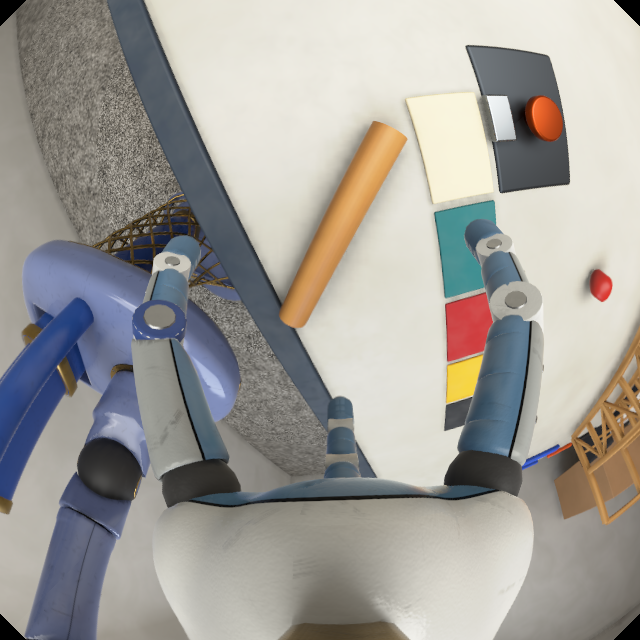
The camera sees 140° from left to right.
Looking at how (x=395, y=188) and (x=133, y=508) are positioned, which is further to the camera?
(x=133, y=508)

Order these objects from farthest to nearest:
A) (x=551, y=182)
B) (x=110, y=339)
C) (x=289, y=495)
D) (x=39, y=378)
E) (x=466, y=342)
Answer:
(x=466, y=342)
(x=110, y=339)
(x=551, y=182)
(x=39, y=378)
(x=289, y=495)

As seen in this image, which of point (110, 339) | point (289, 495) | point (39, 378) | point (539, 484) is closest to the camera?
point (289, 495)

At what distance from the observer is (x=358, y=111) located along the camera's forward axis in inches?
8.40

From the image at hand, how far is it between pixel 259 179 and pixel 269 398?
5.989ft

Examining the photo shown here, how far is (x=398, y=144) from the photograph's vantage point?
20.5 cm

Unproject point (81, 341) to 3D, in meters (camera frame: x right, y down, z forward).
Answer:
(-0.426, 0.038, 0.329)

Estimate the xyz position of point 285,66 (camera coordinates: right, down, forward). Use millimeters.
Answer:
(-36, -266, 181)

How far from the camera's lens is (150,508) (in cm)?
108.0

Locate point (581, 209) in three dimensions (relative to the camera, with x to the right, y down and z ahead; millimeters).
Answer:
(415, -176, 238)

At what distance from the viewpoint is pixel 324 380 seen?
1.511ft

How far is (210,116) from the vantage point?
0.212 meters

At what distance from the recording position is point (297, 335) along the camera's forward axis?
1.287 ft

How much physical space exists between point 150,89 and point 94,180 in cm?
135.6

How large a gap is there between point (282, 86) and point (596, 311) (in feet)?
2.346

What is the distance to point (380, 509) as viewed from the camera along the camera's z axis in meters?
0.025

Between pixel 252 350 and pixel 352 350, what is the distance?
1279 millimetres

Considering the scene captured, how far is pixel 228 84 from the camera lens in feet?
0.624

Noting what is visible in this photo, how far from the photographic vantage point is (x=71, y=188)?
896 mm

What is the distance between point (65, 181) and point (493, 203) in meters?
1.953

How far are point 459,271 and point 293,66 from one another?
32.6 centimetres

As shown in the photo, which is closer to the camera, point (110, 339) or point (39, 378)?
point (39, 378)

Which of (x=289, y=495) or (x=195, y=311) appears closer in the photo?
(x=289, y=495)
